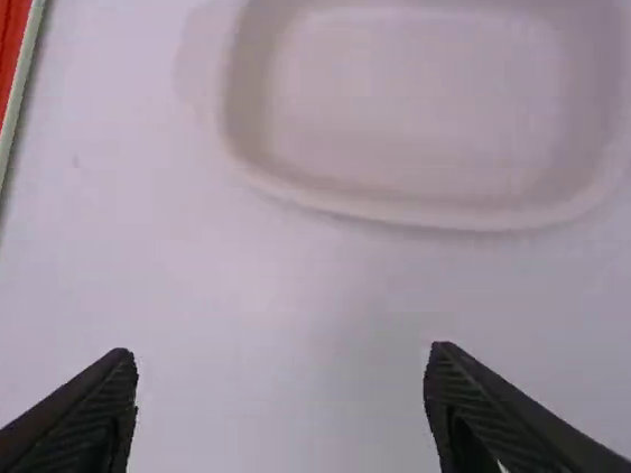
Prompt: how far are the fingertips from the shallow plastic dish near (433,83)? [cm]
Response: 20.0

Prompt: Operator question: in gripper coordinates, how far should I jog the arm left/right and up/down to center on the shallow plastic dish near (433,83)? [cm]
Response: 8.4 right and 2.9 up

